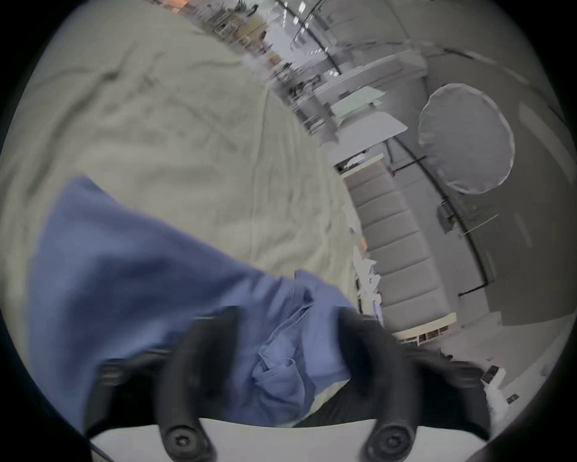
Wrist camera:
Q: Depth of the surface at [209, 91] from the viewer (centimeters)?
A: 22.9 centimeters
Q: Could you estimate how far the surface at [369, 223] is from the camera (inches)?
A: 38.9 inches
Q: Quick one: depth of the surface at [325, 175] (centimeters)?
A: 74.3 centimeters
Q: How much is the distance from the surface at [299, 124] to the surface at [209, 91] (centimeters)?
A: 69.3 centimeters
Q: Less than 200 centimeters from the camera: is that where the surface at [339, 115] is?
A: No
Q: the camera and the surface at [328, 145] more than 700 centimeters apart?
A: No
